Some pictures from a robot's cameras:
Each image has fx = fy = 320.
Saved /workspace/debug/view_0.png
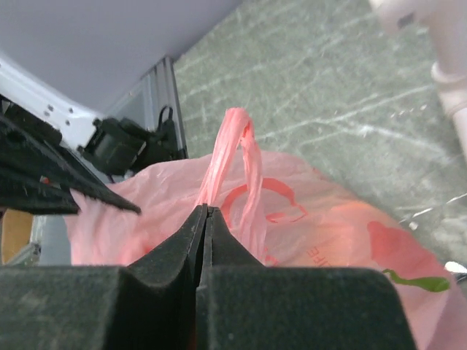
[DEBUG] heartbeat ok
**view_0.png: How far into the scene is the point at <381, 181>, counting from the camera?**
Approx. 0.342 metres.

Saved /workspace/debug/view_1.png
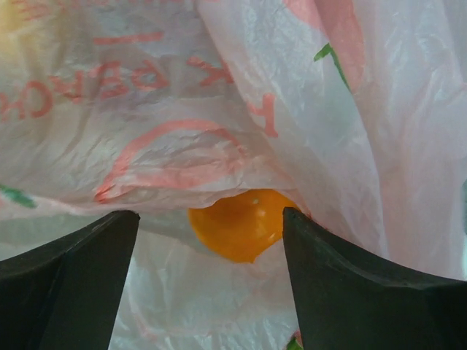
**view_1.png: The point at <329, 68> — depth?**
Approx. 0.105 metres.

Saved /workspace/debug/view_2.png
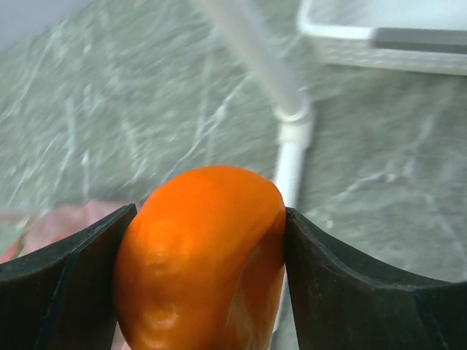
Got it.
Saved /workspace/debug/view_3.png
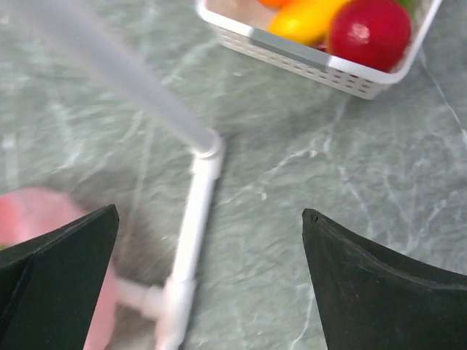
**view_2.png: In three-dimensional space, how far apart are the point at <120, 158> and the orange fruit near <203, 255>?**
Approx. 0.392 metres.

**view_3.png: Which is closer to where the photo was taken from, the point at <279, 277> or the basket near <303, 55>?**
The basket near <303, 55>.

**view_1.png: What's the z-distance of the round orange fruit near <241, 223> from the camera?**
Approx. 0.172 metres.

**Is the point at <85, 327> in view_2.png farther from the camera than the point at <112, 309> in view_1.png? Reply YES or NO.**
NO.

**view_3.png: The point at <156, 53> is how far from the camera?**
Approx. 0.414 metres.

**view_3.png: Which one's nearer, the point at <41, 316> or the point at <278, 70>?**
The point at <41, 316>.

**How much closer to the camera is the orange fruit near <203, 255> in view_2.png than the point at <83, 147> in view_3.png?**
0.320 metres.

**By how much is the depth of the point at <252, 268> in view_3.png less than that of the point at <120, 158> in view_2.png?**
0.089 metres.

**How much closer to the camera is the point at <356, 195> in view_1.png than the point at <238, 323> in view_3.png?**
0.248 metres.

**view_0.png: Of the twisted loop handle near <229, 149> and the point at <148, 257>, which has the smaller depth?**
The point at <148, 257>.

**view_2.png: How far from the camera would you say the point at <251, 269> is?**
Approx. 0.111 metres.

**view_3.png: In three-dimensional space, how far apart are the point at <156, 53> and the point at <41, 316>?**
Approx. 0.388 metres.

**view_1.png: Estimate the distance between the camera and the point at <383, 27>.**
Approx. 0.115 metres.

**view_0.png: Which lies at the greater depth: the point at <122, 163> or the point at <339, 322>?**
The point at <122, 163>.

